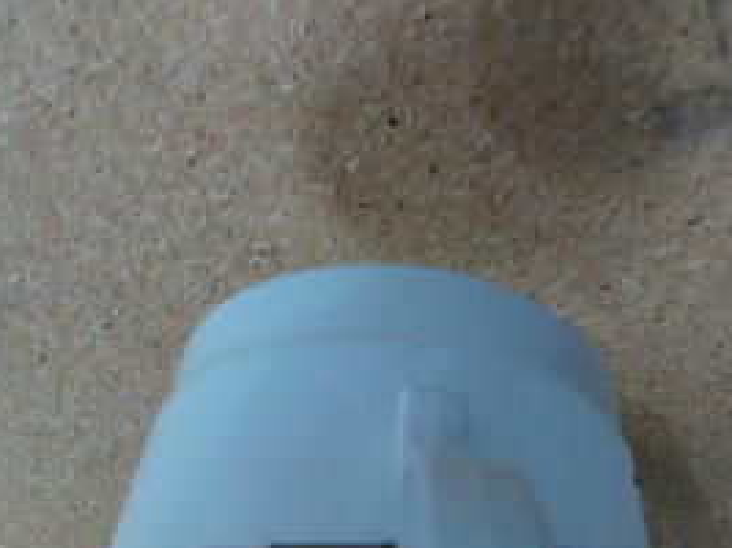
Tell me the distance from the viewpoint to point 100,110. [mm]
172
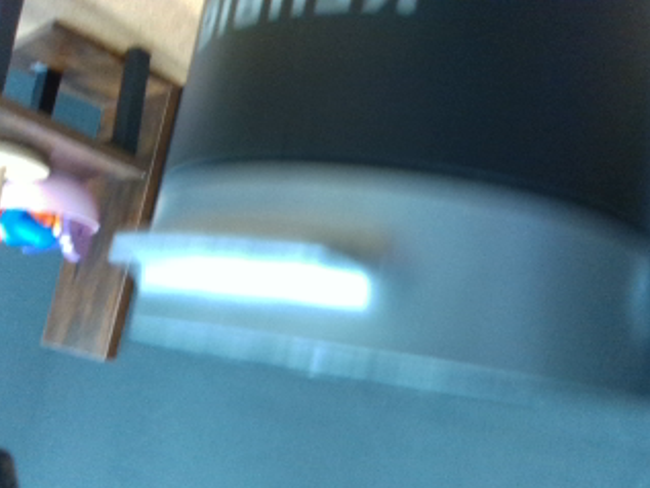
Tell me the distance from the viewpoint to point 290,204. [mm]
105
